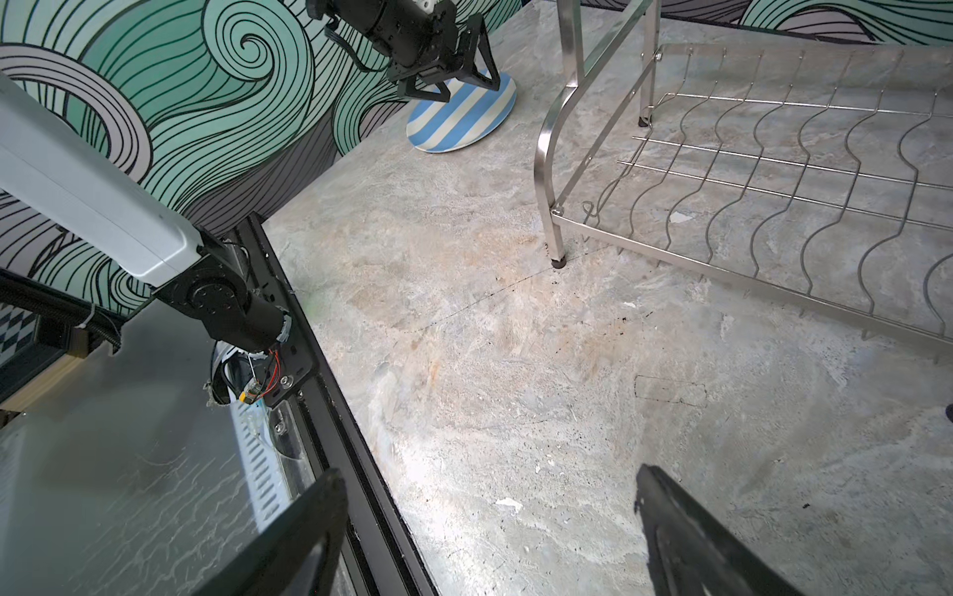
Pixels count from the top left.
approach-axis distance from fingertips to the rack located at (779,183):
11.4 in.
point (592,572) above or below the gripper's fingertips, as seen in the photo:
Below.
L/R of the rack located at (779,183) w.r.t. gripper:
Right.
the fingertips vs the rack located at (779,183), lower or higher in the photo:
Lower.
